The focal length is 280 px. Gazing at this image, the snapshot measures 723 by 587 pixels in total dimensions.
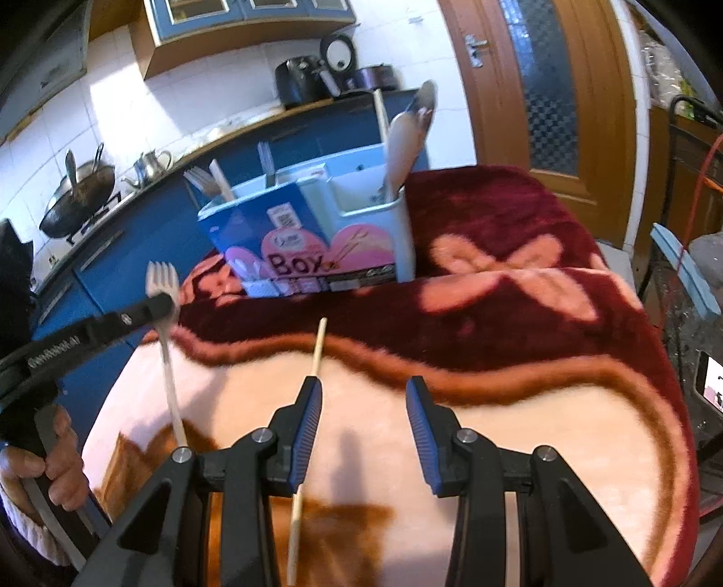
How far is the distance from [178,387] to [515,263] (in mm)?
349

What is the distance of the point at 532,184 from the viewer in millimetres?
317

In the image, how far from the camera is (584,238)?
0.22m

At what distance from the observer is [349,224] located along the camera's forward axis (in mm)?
203

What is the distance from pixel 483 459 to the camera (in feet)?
0.23

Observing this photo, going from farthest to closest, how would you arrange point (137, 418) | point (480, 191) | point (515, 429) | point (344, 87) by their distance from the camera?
point (344, 87) > point (480, 191) > point (137, 418) > point (515, 429)

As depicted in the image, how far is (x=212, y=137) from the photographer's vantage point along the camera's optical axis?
2.565 ft

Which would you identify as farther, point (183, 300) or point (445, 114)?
point (445, 114)

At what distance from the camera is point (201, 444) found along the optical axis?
16.8cm

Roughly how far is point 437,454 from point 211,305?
12.49 inches

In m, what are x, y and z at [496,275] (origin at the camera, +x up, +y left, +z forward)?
(0.031, -0.109, 0.205)

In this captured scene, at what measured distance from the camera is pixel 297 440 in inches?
3.09

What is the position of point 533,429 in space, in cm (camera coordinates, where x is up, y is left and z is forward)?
(-6.2, -9.2, 11.9)

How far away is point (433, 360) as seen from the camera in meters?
0.17

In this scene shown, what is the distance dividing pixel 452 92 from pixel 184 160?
1.26m

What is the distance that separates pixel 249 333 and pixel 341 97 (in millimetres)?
1211

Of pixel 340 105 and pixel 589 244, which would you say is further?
pixel 340 105

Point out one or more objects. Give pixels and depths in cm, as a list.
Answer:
- box [316,235]: 20.9 cm
- chopstick [316,348]: 20.2 cm
- white fork [164,289]: 16.2 cm
- blanket [520,316]: 17.3 cm
